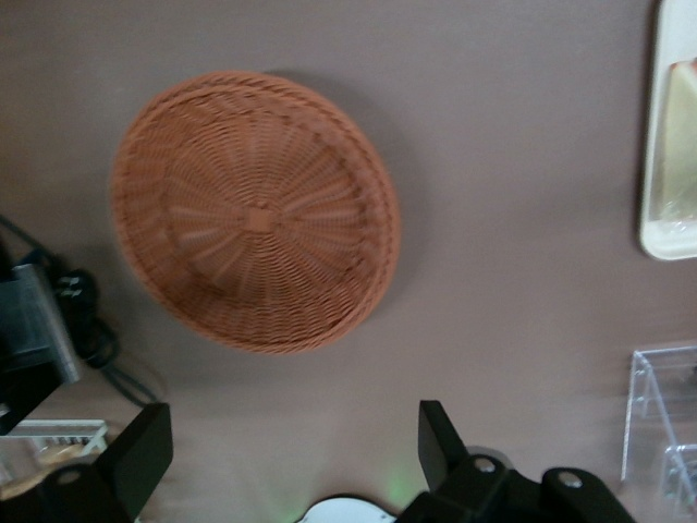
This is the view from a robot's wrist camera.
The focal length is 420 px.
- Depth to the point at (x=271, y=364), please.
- 55.9 cm.
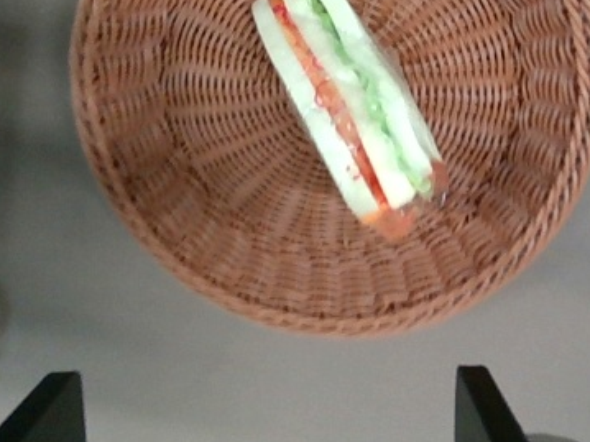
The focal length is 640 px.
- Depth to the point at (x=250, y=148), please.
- 40.3 cm.
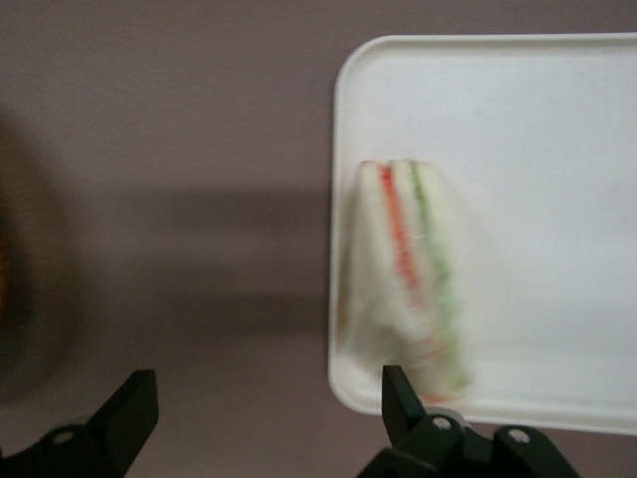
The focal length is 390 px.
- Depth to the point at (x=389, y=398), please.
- 13.5 cm.
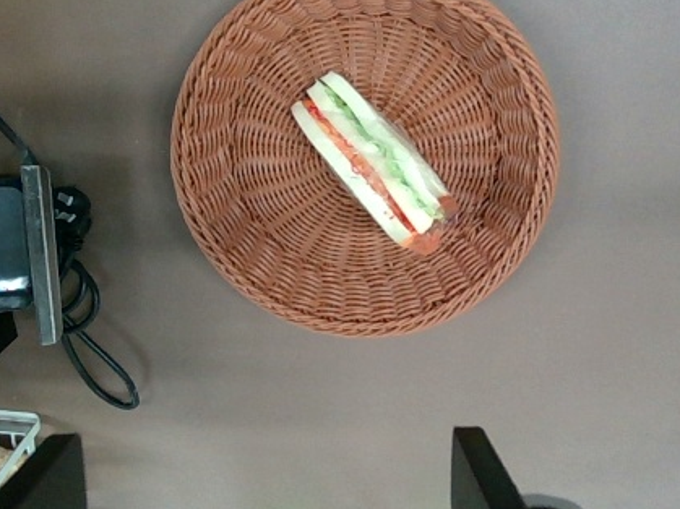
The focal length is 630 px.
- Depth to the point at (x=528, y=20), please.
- 47.7 cm.
